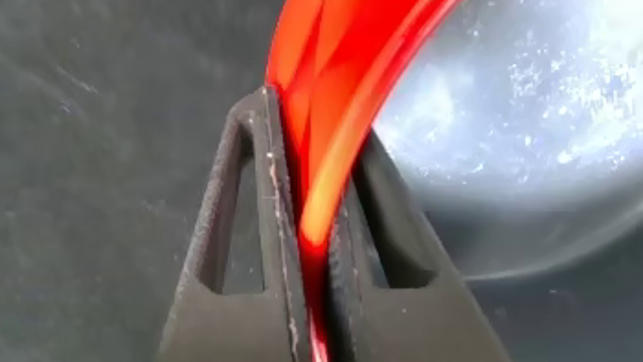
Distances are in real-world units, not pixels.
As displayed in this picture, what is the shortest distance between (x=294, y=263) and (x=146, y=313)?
0.486 ft

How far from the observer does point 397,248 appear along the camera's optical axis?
8.4cm

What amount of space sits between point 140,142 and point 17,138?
0.038 meters

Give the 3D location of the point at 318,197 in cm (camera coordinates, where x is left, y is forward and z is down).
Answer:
(0.1, 8.4, 0.2)

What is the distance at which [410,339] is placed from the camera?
74 mm

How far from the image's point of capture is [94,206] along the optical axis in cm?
19.0

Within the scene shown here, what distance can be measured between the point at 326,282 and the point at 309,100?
0.027 meters

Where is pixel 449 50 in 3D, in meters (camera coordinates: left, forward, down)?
(-0.031, 0.147, -0.032)

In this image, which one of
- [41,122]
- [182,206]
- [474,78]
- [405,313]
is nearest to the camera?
[405,313]

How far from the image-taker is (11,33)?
0.530ft

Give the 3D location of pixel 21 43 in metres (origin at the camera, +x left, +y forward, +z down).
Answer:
(0.089, 0.163, -0.041)

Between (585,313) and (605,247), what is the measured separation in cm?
2.1

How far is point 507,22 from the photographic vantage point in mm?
147

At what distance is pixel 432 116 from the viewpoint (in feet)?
0.514

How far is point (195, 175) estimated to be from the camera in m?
0.194

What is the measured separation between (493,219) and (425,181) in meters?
0.024

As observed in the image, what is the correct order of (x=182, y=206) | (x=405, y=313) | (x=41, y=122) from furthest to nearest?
(x=182, y=206) > (x=41, y=122) > (x=405, y=313)

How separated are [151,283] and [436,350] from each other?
0.154 meters

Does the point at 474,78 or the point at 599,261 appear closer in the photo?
the point at 474,78

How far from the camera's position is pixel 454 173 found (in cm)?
16.6

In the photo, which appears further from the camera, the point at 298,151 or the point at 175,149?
the point at 175,149

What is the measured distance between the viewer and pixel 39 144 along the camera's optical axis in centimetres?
17.7
